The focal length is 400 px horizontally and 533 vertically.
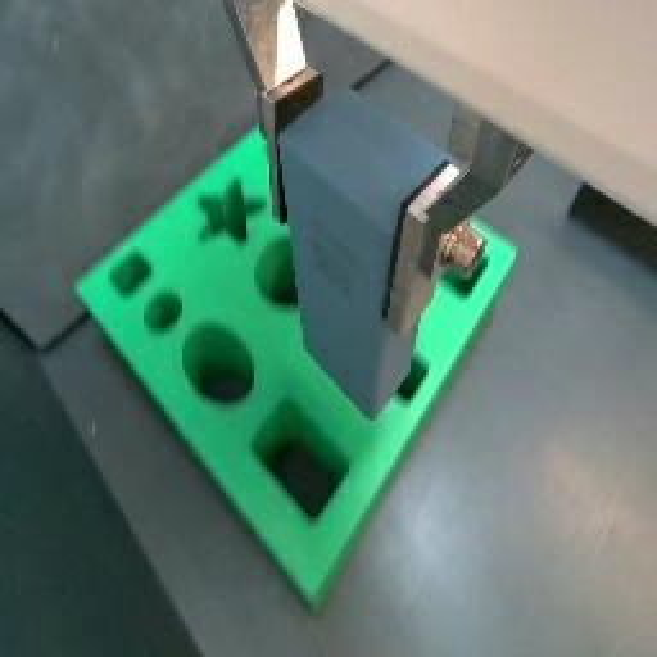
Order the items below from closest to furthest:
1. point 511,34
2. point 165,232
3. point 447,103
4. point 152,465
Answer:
point 511,34 → point 152,465 → point 165,232 → point 447,103

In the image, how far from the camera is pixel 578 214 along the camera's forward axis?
1.246ft

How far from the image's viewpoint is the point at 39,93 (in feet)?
1.01

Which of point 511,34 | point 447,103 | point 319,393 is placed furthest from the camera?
point 447,103

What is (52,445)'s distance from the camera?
25.8 centimetres

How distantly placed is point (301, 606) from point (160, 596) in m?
0.09

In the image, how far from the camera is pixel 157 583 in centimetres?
24.8

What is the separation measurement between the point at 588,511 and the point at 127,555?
0.30 metres

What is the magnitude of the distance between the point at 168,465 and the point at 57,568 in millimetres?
94

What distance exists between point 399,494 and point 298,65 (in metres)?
0.21

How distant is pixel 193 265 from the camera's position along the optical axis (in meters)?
0.30

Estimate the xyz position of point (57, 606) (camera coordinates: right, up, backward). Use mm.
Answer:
(-118, -93, -179)

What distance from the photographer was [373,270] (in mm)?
131

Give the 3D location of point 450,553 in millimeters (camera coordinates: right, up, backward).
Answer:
(84, -107, -258)

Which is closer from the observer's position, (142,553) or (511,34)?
(511,34)

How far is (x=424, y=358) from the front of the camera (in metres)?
0.26

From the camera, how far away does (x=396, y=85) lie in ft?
1.58

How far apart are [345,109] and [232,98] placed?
0.983 feet

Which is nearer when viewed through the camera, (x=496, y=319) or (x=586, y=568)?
(x=586, y=568)

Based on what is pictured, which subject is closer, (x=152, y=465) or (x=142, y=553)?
(x=142, y=553)

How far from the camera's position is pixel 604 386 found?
1.006 ft

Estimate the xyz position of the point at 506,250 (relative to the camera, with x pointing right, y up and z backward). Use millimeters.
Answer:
(139, 45, -299)

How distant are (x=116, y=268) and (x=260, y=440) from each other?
0.15 m
